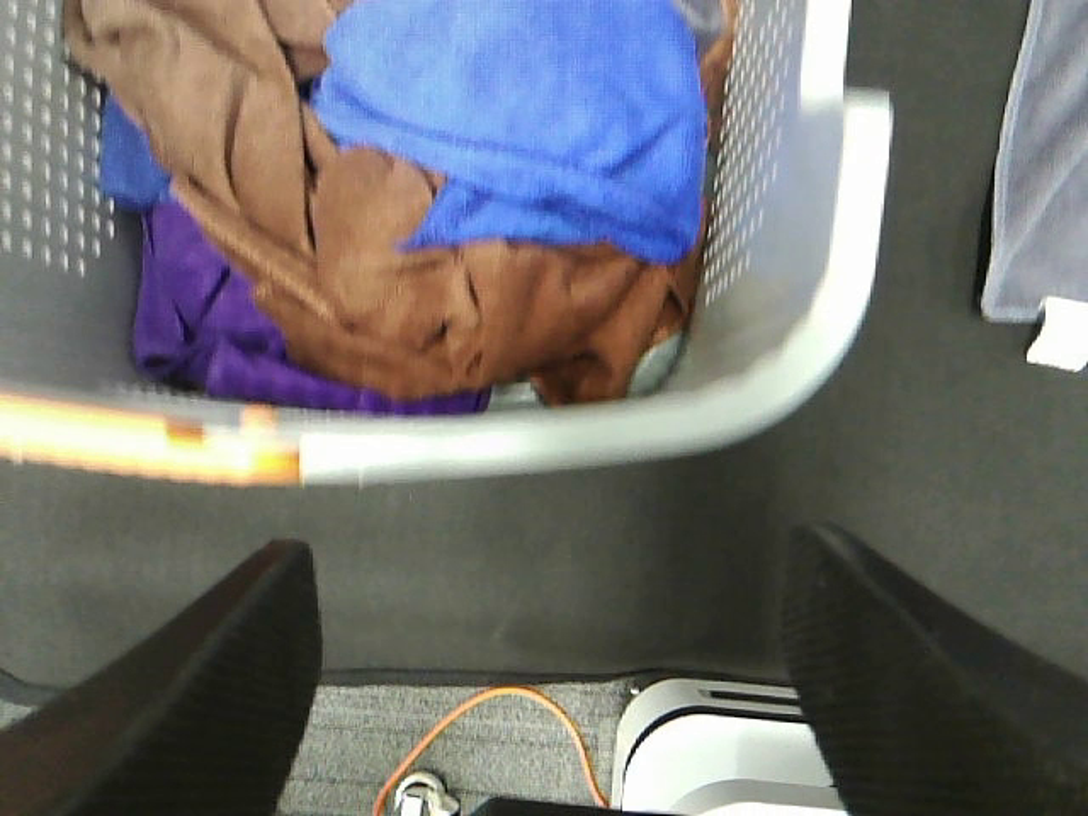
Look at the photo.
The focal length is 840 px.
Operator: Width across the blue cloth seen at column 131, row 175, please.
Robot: 2.0 centimeters
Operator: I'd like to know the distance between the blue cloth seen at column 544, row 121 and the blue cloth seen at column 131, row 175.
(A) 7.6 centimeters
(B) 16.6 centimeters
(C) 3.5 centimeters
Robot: (B) 16.6 centimeters
